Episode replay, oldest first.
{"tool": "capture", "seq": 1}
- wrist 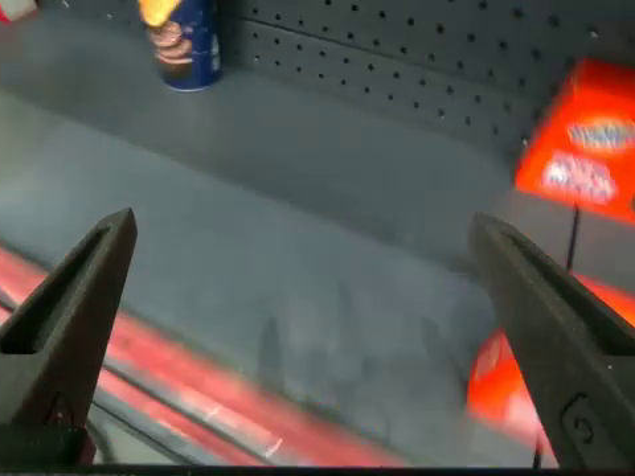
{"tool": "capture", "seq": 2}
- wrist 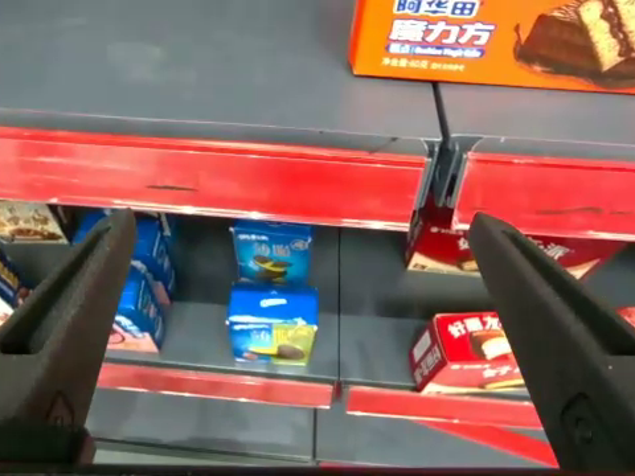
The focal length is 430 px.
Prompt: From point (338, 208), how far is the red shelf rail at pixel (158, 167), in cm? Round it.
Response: Measured point to point, point (338, 208) and the red shelf rail at pixel (158, 167) are 9 centimetres apart.

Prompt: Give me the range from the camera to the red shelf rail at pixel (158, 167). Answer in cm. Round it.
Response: The red shelf rail at pixel (158, 167) lies at roughly 21 centimetres from the camera.

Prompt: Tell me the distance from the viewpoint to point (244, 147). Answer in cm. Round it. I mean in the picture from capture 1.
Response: Measured from the camera, point (244, 147) is 40 centimetres away.

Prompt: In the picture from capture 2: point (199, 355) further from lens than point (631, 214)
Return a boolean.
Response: True

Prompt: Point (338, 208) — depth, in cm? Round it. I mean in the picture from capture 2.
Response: The range from the camera to point (338, 208) is 23 centimetres.

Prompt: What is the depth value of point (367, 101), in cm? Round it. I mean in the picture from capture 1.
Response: The depth of point (367, 101) is 45 centimetres.

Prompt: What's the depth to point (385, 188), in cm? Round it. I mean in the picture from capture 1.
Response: The estimated depth of point (385, 188) from the camera is 38 centimetres.

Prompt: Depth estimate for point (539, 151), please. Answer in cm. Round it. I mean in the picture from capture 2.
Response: In camera coordinates, point (539, 151) has a depth of 21 centimetres.

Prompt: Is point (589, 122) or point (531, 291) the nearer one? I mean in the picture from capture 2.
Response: Of point (589, 122) and point (531, 291), the one in front from the camera's view is point (531, 291).

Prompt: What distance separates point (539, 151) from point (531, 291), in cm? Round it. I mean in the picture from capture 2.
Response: Going straight from point (539, 151) to point (531, 291) covers 14 centimetres.

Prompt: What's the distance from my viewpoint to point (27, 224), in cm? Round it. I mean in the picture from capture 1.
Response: From where the picture was taken, point (27, 224) is about 33 centimetres away.

